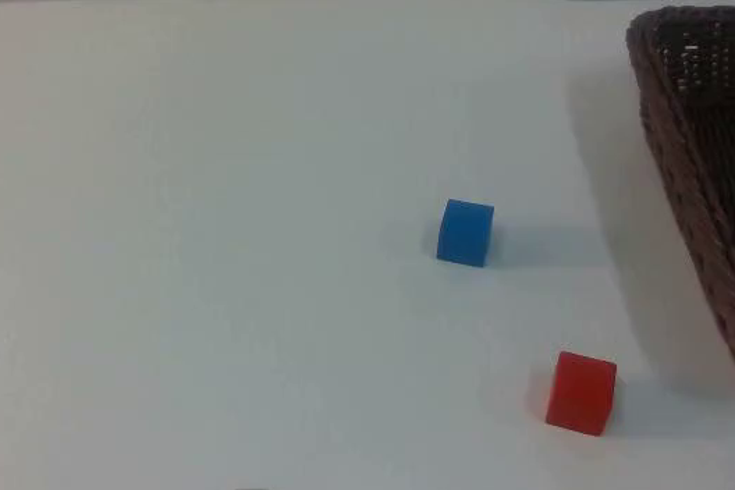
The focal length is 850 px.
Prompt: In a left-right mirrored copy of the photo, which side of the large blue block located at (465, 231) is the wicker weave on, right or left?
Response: left

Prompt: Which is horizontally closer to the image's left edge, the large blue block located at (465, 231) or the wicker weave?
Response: the large blue block

